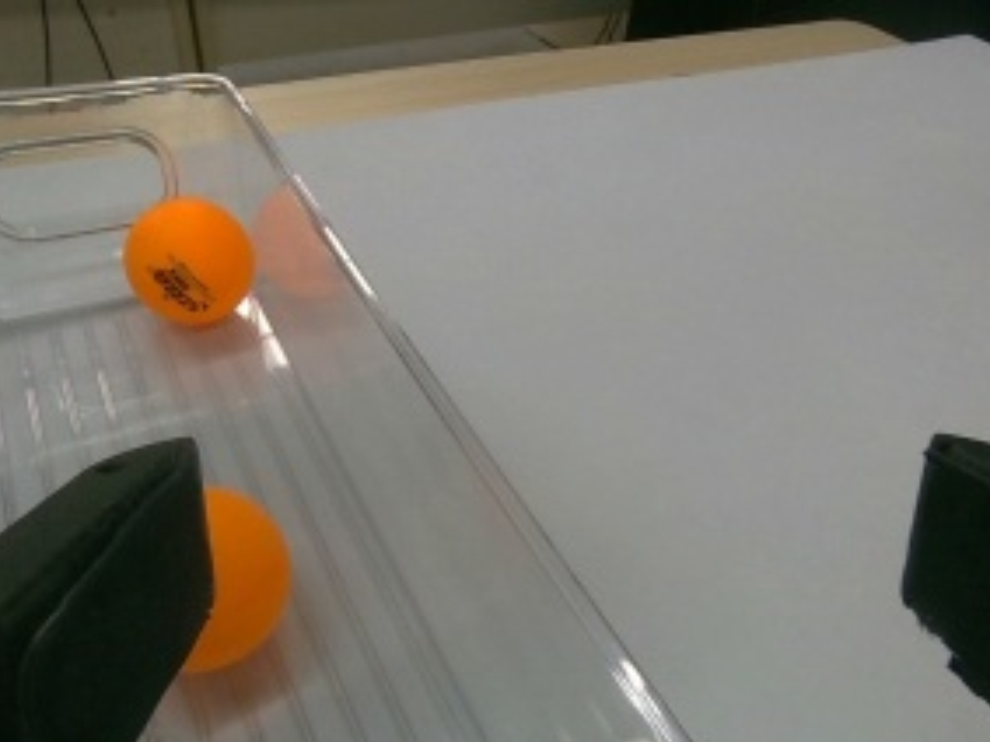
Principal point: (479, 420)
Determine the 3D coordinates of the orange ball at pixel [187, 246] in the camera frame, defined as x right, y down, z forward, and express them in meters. [-0.089, -0.053, 0.230]
